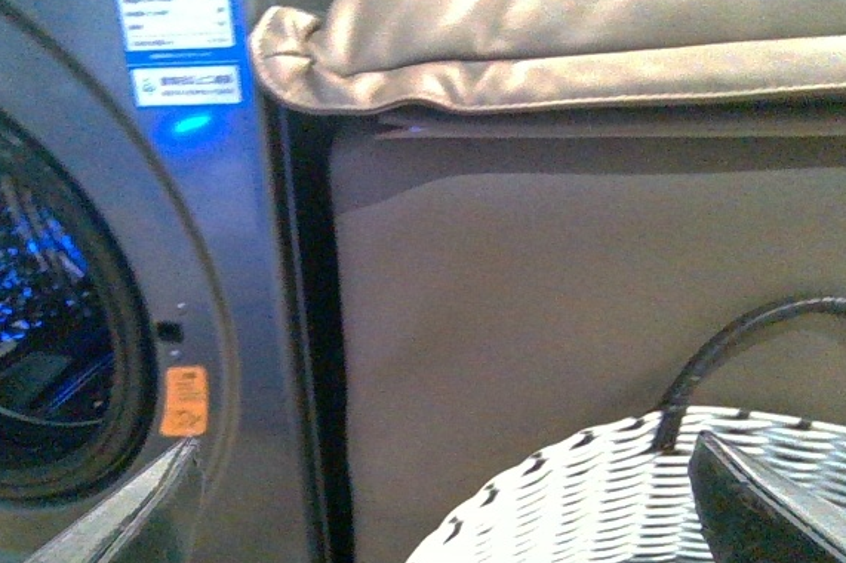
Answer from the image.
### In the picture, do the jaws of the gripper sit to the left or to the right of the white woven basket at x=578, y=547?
left

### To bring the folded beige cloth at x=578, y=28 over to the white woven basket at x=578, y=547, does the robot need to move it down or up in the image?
down

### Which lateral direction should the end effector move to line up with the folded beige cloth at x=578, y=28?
right

